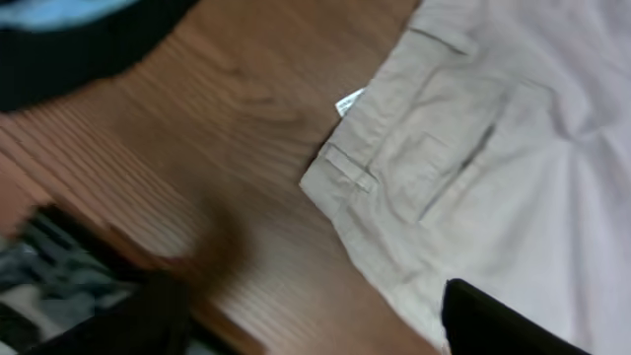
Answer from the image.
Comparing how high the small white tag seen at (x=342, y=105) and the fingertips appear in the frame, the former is higher.
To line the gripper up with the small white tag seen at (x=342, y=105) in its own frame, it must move 0.3 in up.
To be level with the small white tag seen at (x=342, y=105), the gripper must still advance 8.1 in.
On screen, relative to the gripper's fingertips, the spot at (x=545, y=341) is lower.
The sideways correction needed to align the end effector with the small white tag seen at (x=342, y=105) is 0.9 in right.
